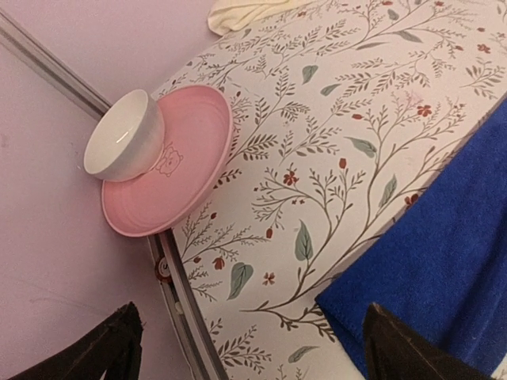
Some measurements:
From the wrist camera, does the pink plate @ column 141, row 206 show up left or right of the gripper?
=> My answer: left.
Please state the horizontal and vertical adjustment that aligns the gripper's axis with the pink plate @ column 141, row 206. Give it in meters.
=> You'd move 0.131 meters to the left and 0.063 meters down.
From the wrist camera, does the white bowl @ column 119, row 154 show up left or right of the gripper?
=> My answer: left.
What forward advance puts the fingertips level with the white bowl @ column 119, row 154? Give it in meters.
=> About 0.175 meters, forward only.
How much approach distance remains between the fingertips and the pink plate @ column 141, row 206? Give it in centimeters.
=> 19.8 centimeters.
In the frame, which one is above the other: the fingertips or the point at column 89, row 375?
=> The fingertips appear above the point at column 89, row 375 in the frame.
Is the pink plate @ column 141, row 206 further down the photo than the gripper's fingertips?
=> No.
